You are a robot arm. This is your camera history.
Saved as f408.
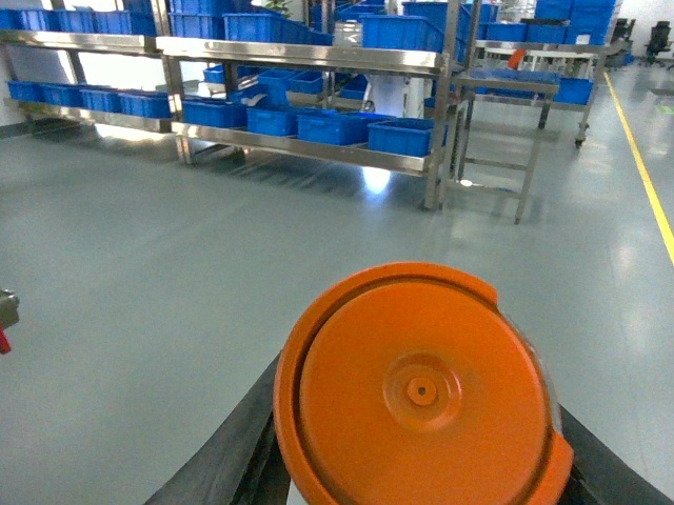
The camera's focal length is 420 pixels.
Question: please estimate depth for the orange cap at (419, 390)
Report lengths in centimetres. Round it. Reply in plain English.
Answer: In this image, the depth of the orange cap at (419, 390) is roughly 7 cm.

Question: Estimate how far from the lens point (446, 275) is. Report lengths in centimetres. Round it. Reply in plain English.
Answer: In this image, the depth of point (446, 275) is roughly 7 cm.

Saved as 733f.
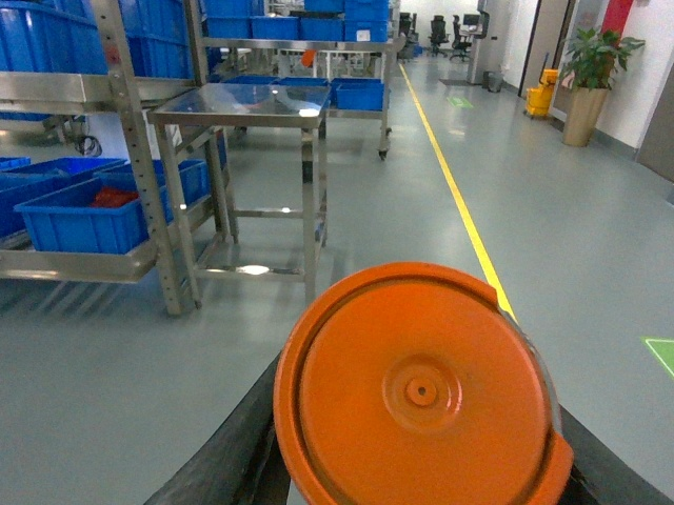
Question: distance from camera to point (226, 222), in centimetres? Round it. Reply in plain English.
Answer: Relative to the camera, point (226, 222) sits at a depth of 222 cm.

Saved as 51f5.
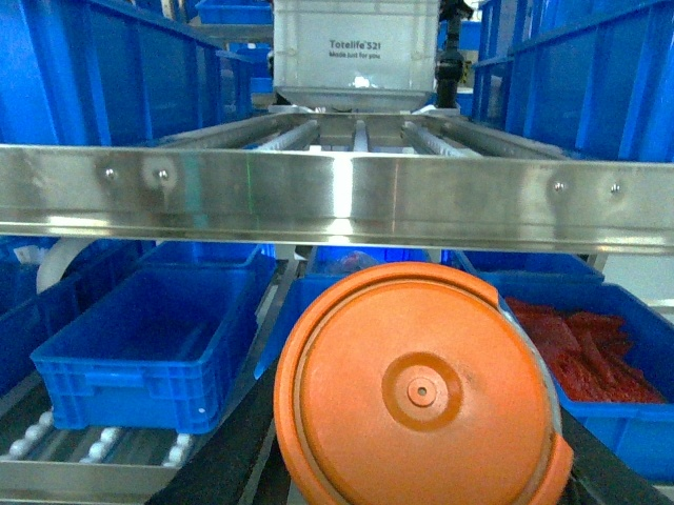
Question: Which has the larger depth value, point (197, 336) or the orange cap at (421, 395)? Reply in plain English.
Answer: Out of point (197, 336) and the orange cap at (421, 395), the one further from the camera is point (197, 336).

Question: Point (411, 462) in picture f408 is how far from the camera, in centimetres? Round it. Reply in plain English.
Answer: The camera is separated from point (411, 462) in picture f408 by 6 cm.

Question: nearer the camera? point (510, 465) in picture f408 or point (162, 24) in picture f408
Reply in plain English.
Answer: Between point (510, 465) in picture f408 and point (162, 24) in picture f408, the one more in the foreground is point (510, 465) in picture f408.

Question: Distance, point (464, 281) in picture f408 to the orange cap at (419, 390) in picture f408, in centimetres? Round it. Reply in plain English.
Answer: The actual distance between point (464, 281) in picture f408 and the orange cap at (419, 390) in picture f408 is close to 2 cm.

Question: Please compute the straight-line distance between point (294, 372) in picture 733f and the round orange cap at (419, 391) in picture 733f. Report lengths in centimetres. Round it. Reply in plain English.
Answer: The segment joining point (294, 372) in picture 733f and the round orange cap at (419, 391) in picture 733f has a length of 2 cm.

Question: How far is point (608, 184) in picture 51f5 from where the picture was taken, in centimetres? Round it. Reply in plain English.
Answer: Looking through the camera, point (608, 184) in picture 51f5 is about 42 cm away.

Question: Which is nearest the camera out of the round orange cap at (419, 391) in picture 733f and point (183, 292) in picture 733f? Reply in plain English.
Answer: Between the round orange cap at (419, 391) in picture 733f and point (183, 292) in picture 733f, the one that comes first in depth is the round orange cap at (419, 391) in picture 733f.

